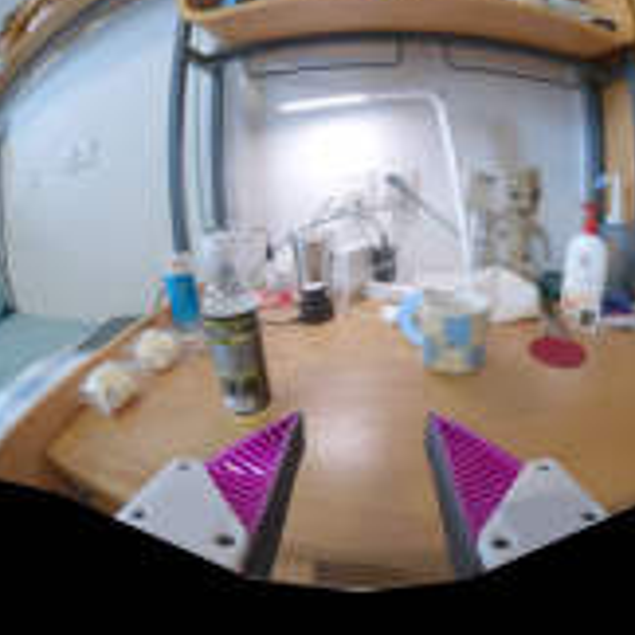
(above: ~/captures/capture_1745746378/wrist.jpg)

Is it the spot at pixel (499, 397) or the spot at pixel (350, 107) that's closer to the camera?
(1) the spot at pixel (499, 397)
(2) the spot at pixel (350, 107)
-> (1)
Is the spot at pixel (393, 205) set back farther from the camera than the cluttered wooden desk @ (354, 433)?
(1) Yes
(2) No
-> (1)
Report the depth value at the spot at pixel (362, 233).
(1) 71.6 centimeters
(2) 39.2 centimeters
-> (1)
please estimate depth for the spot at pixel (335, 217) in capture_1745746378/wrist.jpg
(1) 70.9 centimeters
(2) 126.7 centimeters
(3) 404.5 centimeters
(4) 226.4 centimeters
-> (1)
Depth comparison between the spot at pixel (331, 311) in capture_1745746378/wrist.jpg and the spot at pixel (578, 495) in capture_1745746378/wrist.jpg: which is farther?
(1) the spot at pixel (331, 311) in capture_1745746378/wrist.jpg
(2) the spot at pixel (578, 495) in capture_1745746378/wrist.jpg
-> (1)
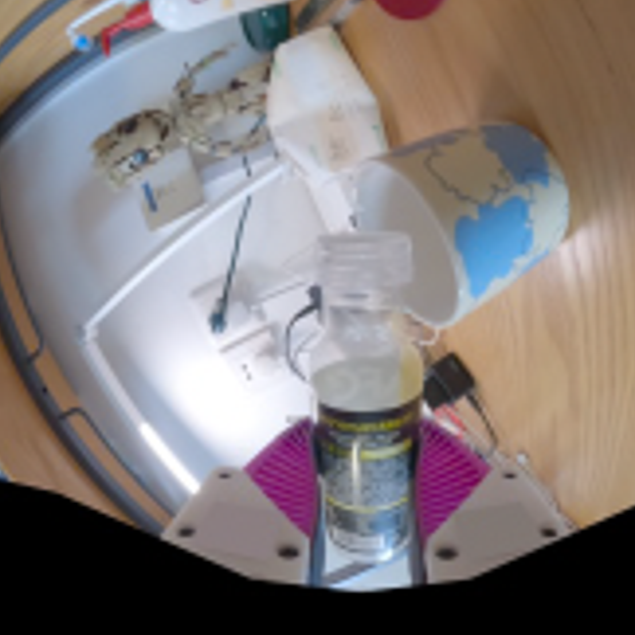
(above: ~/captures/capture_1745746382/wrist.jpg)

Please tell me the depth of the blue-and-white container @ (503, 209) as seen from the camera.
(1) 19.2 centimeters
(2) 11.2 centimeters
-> (2)
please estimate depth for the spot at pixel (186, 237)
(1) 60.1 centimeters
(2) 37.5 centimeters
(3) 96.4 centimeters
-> (2)
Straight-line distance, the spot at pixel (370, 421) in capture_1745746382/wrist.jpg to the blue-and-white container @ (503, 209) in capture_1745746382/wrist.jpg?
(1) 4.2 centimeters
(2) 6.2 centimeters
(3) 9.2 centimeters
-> (3)
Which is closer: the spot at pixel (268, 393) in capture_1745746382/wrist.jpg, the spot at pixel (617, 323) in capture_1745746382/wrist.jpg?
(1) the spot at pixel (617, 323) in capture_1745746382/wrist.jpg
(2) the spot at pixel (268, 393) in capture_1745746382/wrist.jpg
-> (1)
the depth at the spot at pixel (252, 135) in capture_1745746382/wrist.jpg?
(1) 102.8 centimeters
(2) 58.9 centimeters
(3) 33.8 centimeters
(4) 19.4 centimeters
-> (3)
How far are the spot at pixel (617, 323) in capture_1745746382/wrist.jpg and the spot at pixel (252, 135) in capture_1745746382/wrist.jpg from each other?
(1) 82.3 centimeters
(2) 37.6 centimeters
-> (2)
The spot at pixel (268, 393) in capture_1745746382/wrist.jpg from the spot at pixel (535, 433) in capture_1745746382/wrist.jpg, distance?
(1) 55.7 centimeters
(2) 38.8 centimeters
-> (2)
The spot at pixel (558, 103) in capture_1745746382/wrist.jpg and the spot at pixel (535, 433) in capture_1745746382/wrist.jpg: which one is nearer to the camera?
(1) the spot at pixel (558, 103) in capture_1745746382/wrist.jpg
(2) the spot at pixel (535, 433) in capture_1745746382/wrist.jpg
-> (1)
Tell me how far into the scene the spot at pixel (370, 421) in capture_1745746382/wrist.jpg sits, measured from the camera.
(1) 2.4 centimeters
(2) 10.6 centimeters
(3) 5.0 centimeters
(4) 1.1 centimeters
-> (2)
